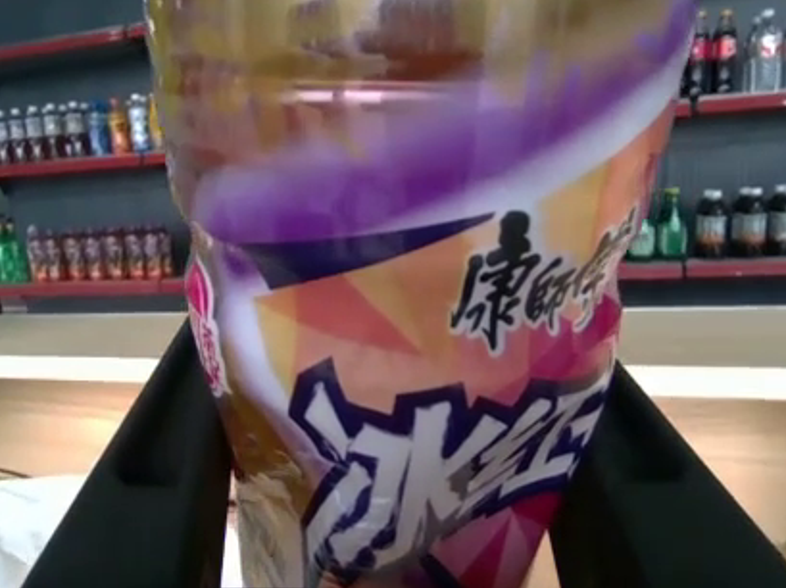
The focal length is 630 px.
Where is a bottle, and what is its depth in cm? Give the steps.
Pixel: (785, 204)
Edge pixels: (784, 185), (784, 254)
Span in pixels = 254 - 185 = 69 px
True span ≈ 17.3 cm
Depth = focal length × true span / span in pixels = 630 × 17.3 / 69 = 158.0 cm
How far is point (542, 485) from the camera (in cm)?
8.1
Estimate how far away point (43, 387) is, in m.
0.653
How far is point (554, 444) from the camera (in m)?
0.077
